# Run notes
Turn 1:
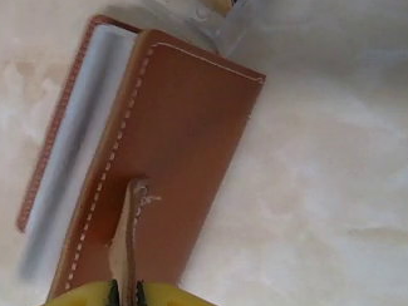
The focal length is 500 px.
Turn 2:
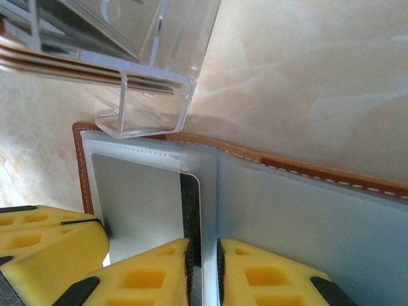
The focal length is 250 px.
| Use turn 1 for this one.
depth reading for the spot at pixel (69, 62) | 8.4 inches |
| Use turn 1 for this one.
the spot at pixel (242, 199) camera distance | 8.0 inches |
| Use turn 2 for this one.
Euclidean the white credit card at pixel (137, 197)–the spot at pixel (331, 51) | 3.4 inches |
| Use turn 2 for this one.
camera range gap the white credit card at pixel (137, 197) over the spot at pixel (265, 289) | 1.9 inches |
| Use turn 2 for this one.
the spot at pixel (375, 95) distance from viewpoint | 2.5 inches |
